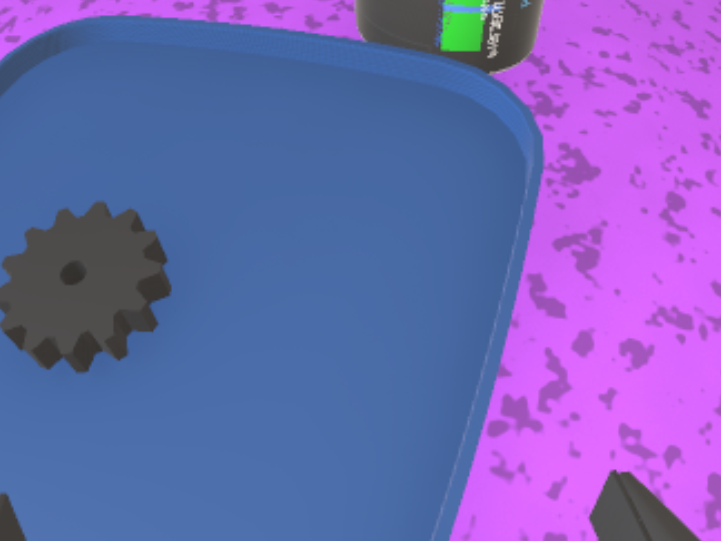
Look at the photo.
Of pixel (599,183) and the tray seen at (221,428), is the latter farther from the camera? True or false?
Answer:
false
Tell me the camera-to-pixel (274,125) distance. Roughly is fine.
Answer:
9 inches
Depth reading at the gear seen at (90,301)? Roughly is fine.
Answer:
7 inches
